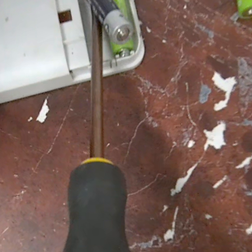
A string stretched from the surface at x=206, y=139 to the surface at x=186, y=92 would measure 2.3 cm.
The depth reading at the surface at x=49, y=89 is 17.4 cm.
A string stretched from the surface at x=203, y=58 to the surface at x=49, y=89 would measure 7.6 cm.
